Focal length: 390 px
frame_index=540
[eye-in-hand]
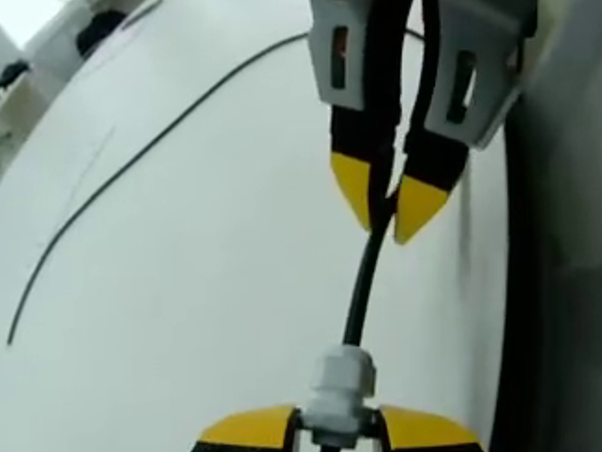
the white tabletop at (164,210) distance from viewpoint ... 39.3 cm
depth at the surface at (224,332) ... 27.8 cm
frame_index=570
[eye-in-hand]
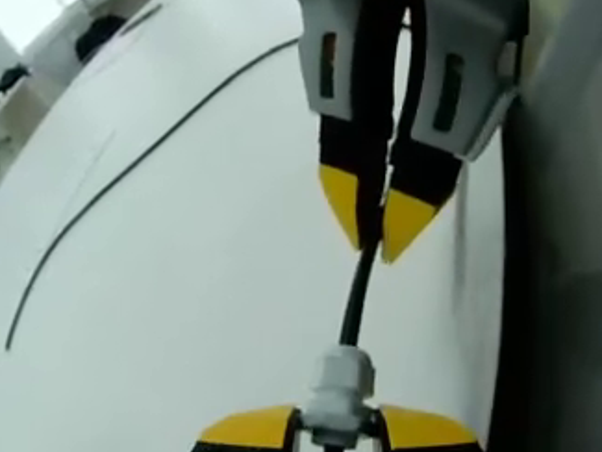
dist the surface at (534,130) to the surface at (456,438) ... 25.0 cm
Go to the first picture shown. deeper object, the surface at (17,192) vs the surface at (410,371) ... the surface at (17,192)
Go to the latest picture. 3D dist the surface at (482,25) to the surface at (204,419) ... 27.3 cm
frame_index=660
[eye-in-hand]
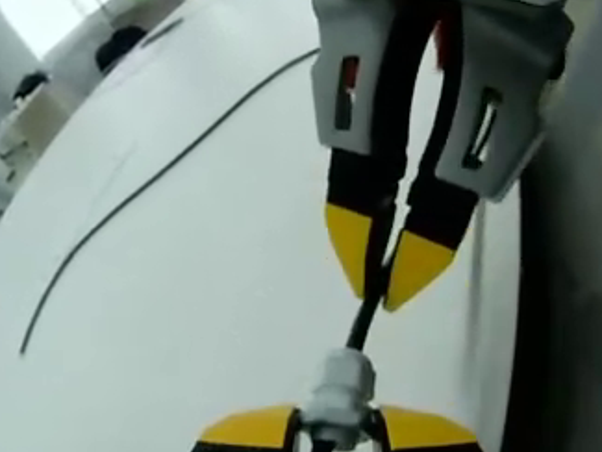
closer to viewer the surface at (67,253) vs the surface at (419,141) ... the surface at (419,141)
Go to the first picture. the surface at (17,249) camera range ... 55.4 cm
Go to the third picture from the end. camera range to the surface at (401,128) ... 31.0 cm
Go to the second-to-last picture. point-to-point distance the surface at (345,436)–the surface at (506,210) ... 19.7 cm
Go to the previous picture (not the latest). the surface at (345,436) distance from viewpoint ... 10.3 cm
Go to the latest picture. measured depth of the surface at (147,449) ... 26.4 cm
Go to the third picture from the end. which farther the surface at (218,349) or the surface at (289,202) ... the surface at (289,202)
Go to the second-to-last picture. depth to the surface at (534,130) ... 24.9 cm
